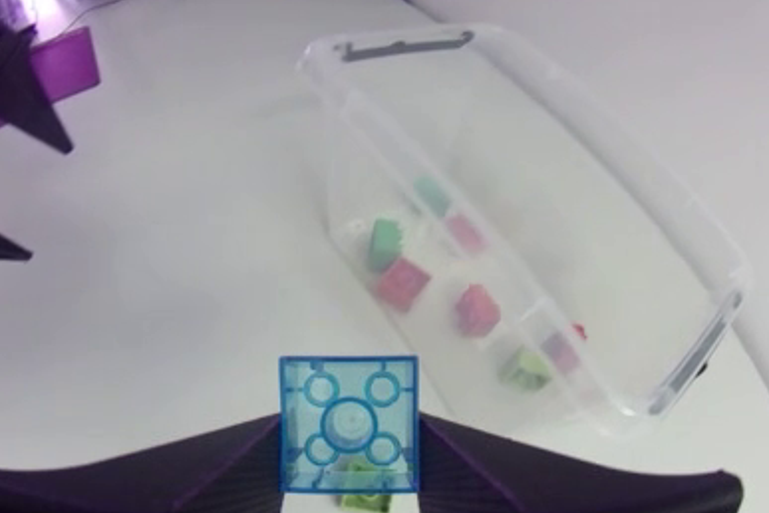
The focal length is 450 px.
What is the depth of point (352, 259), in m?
0.367
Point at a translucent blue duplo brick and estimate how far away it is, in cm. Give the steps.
Location: (348, 426)
Edges: (349, 356), (349, 494)
Apparent size = 494 − 356 = 138 px
Actual size ≈ 3.1 cm
Depth = focal length × actual size / apparent size = 450 × 3.1 / 138 = 10.1 cm
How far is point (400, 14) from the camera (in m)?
0.675
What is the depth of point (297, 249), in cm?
38.3
